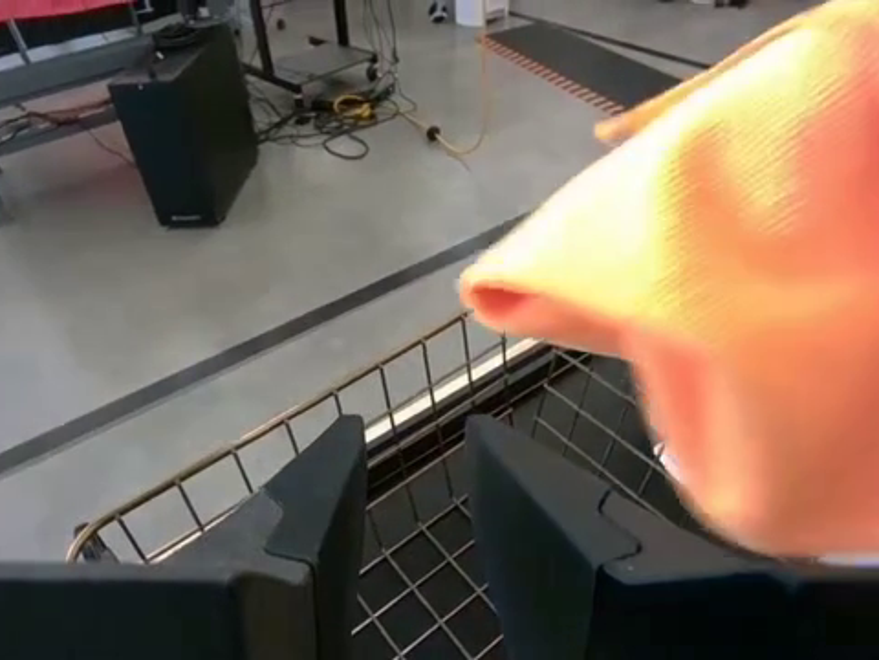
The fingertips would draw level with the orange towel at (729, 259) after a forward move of 5.3 cm.
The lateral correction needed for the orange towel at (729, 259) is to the right.
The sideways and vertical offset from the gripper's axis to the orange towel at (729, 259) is 8.4 cm to the right and 2.2 cm up.
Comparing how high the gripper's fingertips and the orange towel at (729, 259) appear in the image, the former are lower.
